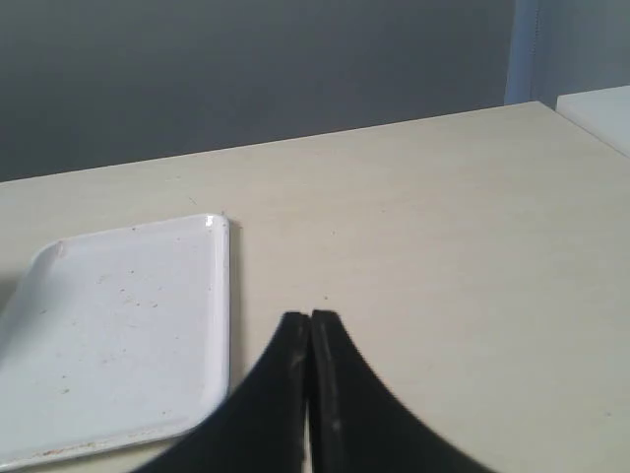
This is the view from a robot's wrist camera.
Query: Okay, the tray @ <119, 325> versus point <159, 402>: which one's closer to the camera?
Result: Point <159, 402>
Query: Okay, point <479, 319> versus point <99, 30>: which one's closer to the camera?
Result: Point <479, 319>
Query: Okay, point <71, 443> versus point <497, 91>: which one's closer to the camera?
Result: Point <71, 443>
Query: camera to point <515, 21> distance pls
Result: Around 88.7 centimetres
